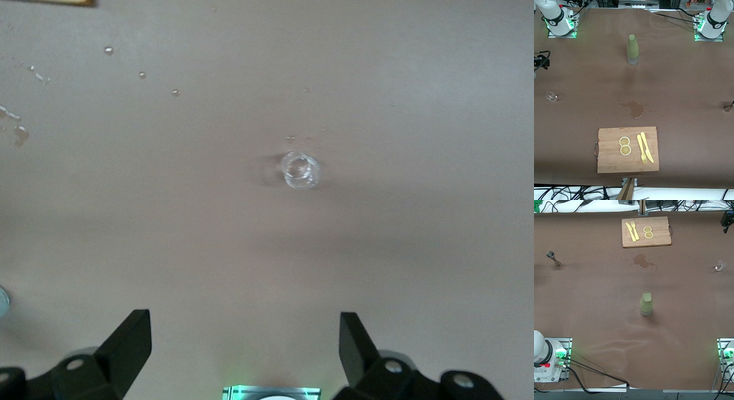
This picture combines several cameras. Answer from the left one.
Question: Is it the surface at <213, 281> or the surface at <92, 46> that's farther from the camera?
Answer: The surface at <213, 281> sits farther back.

Question: How far from the camera would you say the surface at <511, 95> is? No need to be exact.
Answer: 49 cm.

Question: How far from the camera would you say the surface at <105, 52> is? No need to be exact.
Answer: The surface at <105, 52> sits about 44 cm away.

Question: How long would a straight line from the surface at <92, 46> to the surface at <213, 281> be? No need to be exact.
Answer: Somewhere around 39 cm.

Question: Can you tell how far the surface at <483, 76> is from the camera? No need to be exact.
Answer: That's 48 cm.

Question: does the surface at <500, 27> sit further than 110 cm away from the lens
(yes/no)
Answer: No

Question: What distance is the surface at <402, 376> from the camera at? No need to be exact.
Answer: Approximately 10 cm.

Question: Taking depth into account, what's the distance between the surface at <511, 95> and the surface at <105, 52>? No need to be exact.
Answer: Somewhere around 60 cm.

